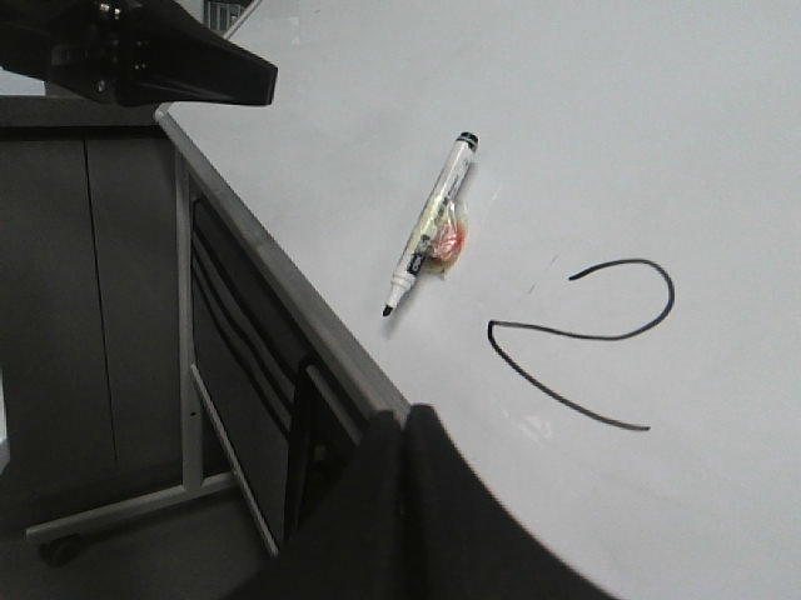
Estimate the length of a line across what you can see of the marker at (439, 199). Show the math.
Actual size ≈ 13.5 cm
Edges: (385, 315), (471, 134)
Size in the image = √((471 − 385)² + (315 − 134)²) = 200 px
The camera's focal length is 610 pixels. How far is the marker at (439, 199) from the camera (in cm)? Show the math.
Depth = focal length × actual size ÷ size in the image = 610 × 13.5 ÷ 200 = 41.2 cm
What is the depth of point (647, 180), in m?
0.336
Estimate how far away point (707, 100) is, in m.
0.338
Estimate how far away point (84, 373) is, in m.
1.052
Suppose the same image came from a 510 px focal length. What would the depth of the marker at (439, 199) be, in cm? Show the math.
Depth = focal length × actual size ÷ size in the image = 510 × 13.5 ÷ 200 = 34.4 cm
